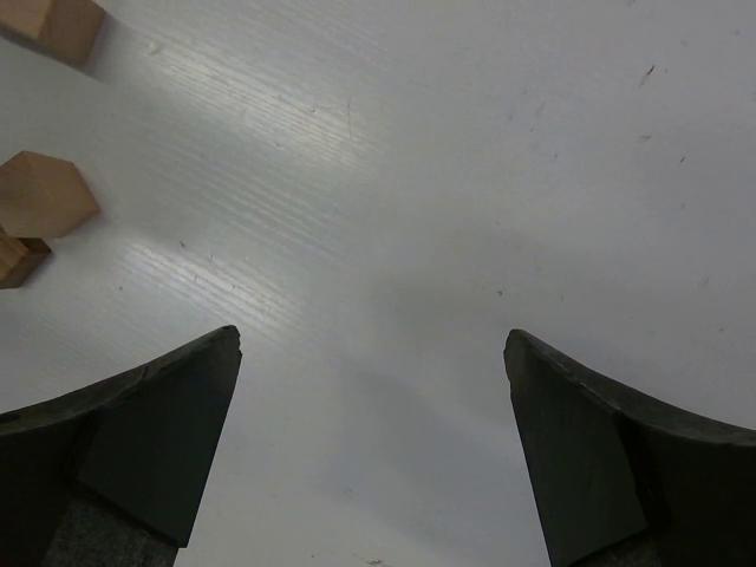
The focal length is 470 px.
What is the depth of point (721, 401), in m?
0.223
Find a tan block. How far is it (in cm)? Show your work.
Location: (45, 197)
Edges: (49, 157), (49, 238)
Span in pixels = 238 - 157 = 81 px
Actual span ≈ 4.0 cm
Distance from the camera = focal length × actual span / span in pixels = 470 × 4.0 / 81 = 23.2 cm
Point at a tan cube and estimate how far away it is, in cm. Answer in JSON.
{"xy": [21, 254], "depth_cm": 23.3}
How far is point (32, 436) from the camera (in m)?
0.065
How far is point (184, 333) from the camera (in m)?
0.243
